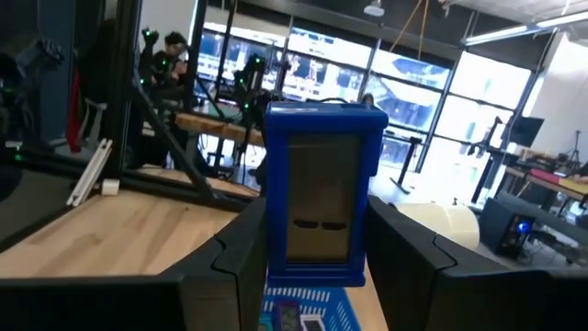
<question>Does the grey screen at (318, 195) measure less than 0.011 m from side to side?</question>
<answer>nope</answer>
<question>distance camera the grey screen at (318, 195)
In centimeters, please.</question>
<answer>10.2 cm</answer>
